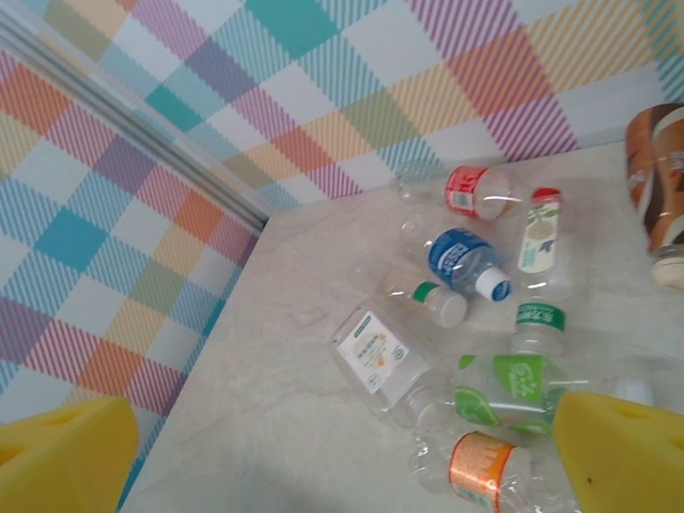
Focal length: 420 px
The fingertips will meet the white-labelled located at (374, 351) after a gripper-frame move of 0.038m right, 0.223m down and 0.301m forward.
